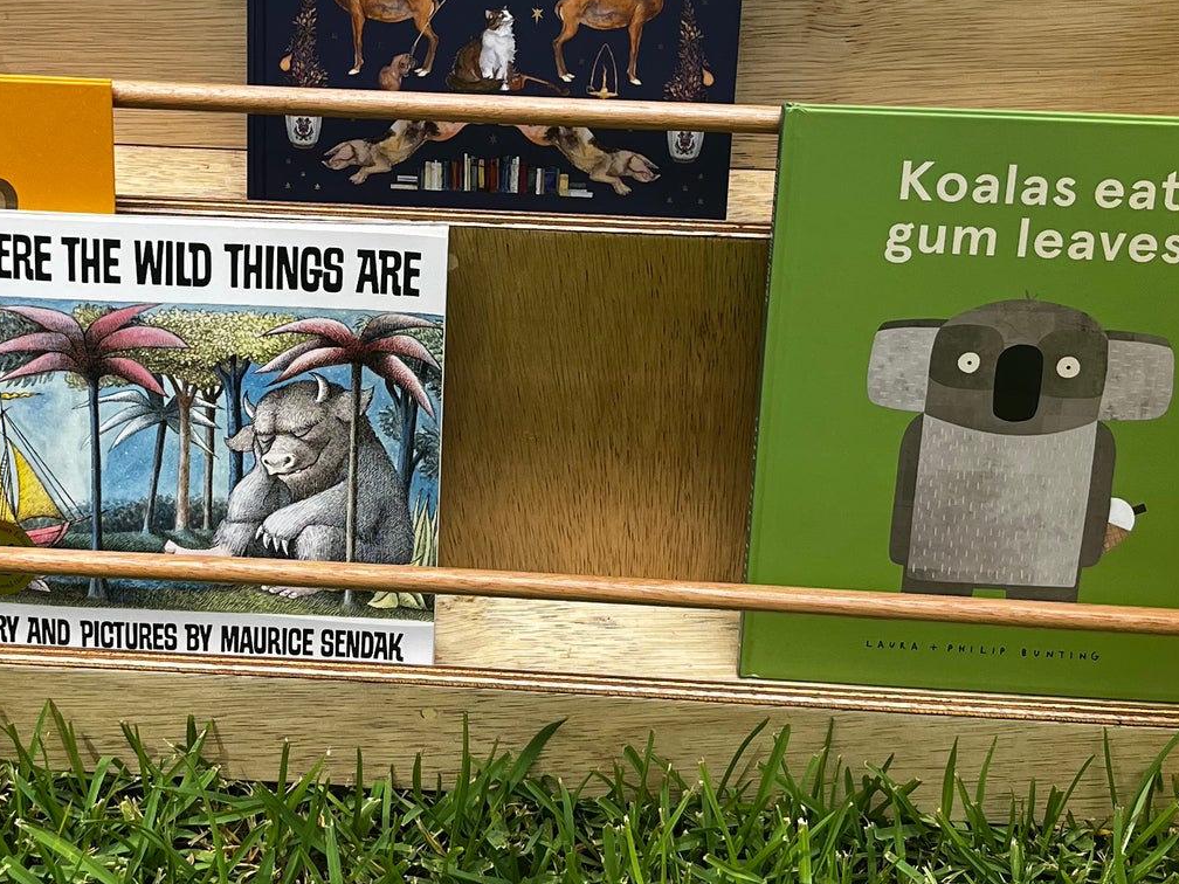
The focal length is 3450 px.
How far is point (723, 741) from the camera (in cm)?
155.8
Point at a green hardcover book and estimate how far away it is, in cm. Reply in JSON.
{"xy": [1002, 386], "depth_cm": 152.3}
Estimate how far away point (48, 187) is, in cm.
152.3
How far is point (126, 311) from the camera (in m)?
1.53
